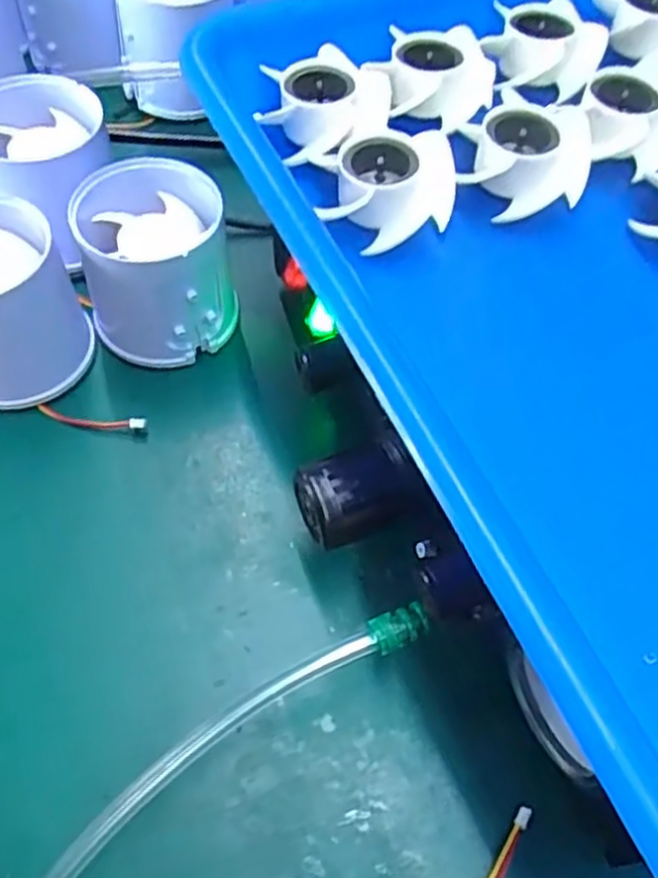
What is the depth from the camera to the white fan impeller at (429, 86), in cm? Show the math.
Opposite edges: (363, 66), (495, 66)
True size across the line of sight ≈ 4.5 cm
Size in the image = 495 − 363 = 132 px
Focal length ≈ 760 px
Depth = focal length × true size / size in the image = 760 × 4.5 / 132 = 25.9 cm
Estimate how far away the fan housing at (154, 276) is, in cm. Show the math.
Opposite edges: (153, 157), (153, 369)
True size across the line of sight ≈ 7.8 cm
Size in the image = 369 − 157 = 212 px
Depth = focal length × true size / size in the image = 760 × 7.8 / 212 = 28.0 cm
